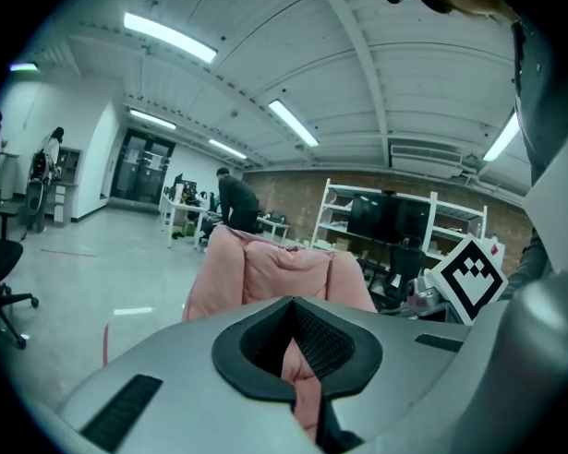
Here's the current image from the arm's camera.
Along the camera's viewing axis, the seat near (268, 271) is 0.5m out.
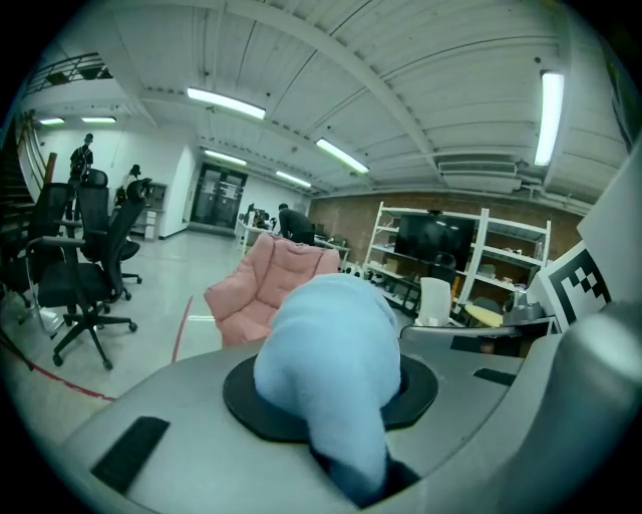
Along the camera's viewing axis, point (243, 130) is 2.6m out.
